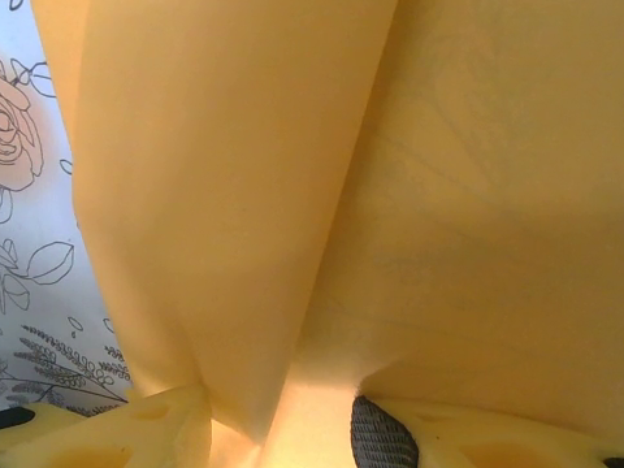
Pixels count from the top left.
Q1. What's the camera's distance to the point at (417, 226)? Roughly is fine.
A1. ~7 centimetres

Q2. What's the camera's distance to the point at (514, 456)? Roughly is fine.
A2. ~7 centimetres

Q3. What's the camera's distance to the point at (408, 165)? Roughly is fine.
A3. ~7 centimetres

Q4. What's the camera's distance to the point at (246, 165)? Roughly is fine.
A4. ~8 centimetres

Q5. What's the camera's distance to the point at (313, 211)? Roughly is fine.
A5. ~8 centimetres

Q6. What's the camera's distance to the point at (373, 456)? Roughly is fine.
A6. ~9 centimetres

